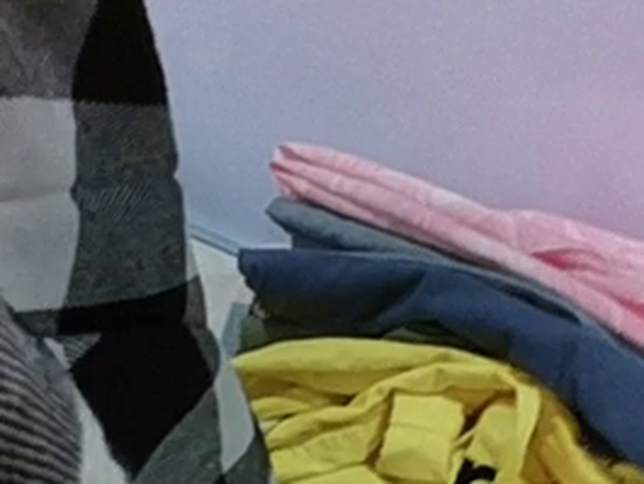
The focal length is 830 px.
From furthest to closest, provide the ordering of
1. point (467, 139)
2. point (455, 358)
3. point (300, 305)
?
point (467, 139), point (300, 305), point (455, 358)

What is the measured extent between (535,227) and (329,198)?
0.097 meters

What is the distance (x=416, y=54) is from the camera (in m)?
0.577

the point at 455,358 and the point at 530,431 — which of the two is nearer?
the point at 530,431

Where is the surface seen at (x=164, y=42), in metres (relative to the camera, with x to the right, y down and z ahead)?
(-0.137, -0.176, 0.703)

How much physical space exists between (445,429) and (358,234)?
0.099 metres

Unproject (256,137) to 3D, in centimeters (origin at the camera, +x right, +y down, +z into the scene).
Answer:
(-5.5, -8.8, 69.1)

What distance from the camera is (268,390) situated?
344 millimetres

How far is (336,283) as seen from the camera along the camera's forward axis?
34.7 cm

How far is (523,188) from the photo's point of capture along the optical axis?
573mm

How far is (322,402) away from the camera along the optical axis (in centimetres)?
34.5

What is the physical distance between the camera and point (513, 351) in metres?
0.317

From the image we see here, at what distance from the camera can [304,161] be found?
40.5cm

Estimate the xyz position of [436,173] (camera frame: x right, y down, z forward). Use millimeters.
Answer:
(84, -51, 609)

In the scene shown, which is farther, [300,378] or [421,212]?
[421,212]

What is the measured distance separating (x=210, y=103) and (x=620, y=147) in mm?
347

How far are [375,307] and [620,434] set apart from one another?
0.113m

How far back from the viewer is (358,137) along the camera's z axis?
63.4 cm

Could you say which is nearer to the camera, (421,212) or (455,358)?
(455,358)

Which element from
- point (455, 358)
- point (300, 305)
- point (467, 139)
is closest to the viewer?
point (455, 358)

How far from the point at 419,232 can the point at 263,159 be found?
349 millimetres

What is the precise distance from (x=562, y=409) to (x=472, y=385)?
38 mm

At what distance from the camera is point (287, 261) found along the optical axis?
357mm
